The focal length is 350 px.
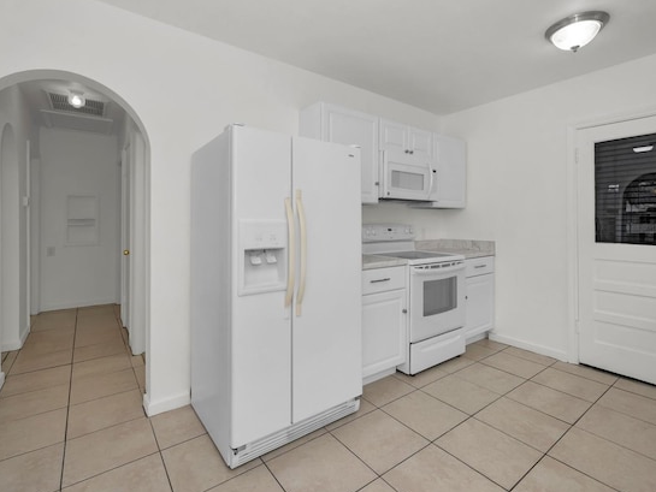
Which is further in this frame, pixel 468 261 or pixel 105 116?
pixel 105 116

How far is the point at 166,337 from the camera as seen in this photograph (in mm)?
2267

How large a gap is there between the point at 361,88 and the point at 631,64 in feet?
6.99

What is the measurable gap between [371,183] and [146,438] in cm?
236

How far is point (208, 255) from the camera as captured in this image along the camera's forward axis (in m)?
1.99

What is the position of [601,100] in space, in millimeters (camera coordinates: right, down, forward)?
(2262, -1206, 2874)

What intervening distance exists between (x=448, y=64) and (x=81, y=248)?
545cm

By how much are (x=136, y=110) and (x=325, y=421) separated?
88.2 inches

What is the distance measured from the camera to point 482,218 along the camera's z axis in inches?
146

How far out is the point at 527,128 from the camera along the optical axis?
10.9 feet

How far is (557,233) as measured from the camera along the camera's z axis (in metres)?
3.13

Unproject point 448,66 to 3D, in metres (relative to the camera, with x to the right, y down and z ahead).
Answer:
(0.99, -1.47, 2.84)

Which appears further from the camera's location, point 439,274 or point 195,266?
point 439,274

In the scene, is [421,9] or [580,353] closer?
[421,9]

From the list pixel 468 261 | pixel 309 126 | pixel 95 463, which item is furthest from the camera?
pixel 468 261

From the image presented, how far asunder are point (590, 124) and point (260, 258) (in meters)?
2.98

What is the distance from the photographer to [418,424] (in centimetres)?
215

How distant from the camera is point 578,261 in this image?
9.92 ft

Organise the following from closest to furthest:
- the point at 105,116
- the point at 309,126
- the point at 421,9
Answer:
the point at 421,9, the point at 309,126, the point at 105,116

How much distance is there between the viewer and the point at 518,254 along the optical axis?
342cm

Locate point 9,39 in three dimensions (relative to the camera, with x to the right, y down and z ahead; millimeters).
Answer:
(-1668, -1082, 1784)

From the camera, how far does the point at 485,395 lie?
251cm

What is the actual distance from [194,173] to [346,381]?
5.40 feet
